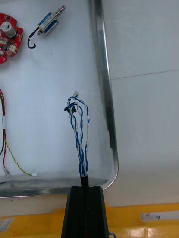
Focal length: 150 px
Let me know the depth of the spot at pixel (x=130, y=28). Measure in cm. I'd estimate 23.4 cm.
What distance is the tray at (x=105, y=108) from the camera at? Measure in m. 0.239 m or so.
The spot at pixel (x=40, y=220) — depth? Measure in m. Roughly 0.246 m.
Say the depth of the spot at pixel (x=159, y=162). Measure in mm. Estimated at 247 mm.
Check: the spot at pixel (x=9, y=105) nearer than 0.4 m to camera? yes
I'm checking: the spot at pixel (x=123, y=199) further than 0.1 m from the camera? yes
